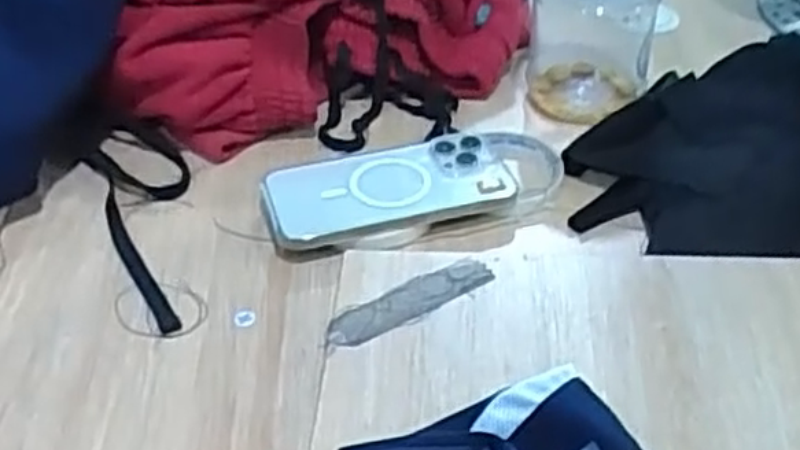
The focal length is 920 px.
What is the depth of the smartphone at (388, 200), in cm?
61.7
